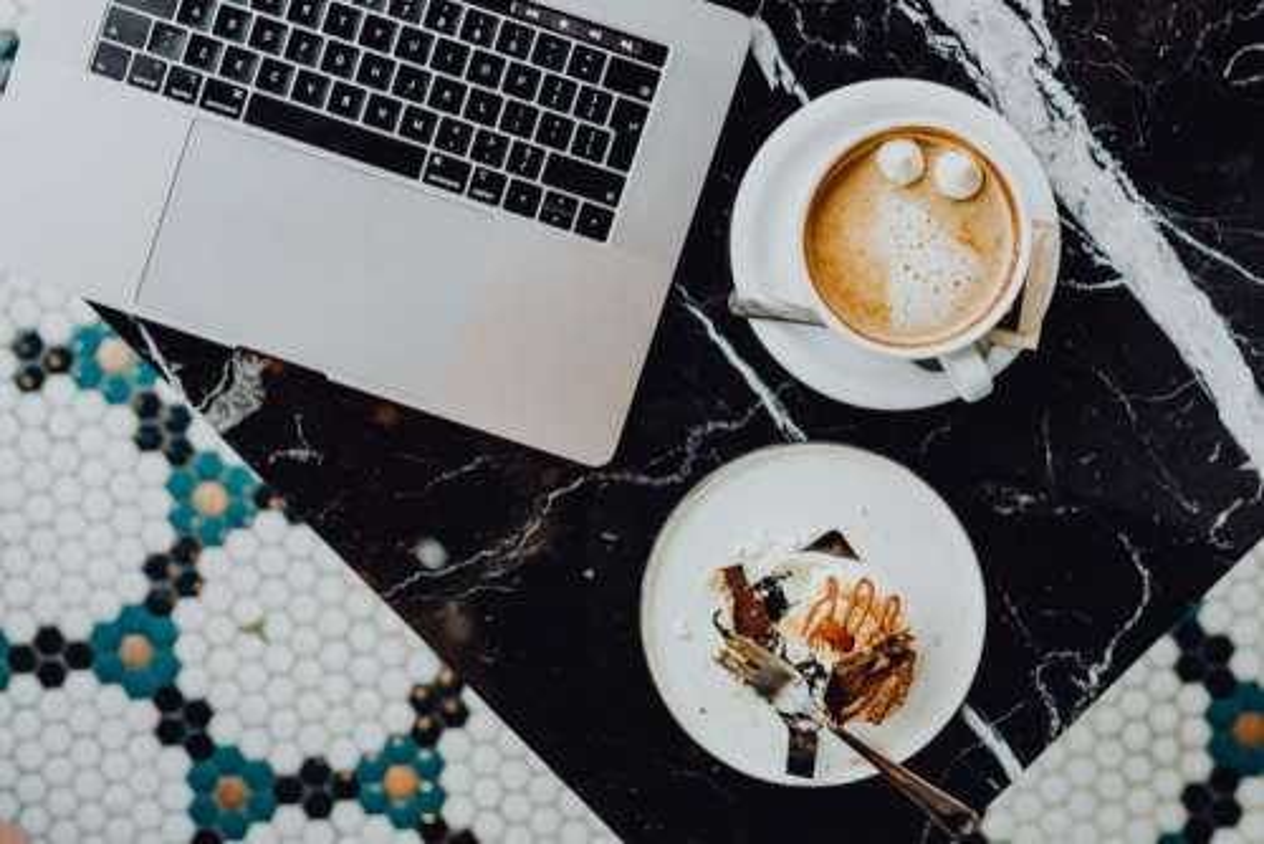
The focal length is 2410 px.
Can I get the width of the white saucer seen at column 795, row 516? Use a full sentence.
Measured across, the white saucer seen at column 795, row 516 comes to 172 millimeters.

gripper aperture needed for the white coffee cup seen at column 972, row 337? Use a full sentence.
The width of the white coffee cup seen at column 972, row 337 is 109 millimeters.

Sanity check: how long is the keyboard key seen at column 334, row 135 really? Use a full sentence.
The overall length of the keyboard key seen at column 334, row 135 works out to 90 millimeters.

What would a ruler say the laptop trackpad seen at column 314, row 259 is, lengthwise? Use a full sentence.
Physically, the laptop trackpad seen at column 314, row 259 is about 161 millimeters in length.

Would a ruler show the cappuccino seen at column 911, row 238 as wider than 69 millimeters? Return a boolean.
True

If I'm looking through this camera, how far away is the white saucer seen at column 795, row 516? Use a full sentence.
From the look of it, the white saucer seen at column 795, row 516 is 1209 millimeters from the camera.

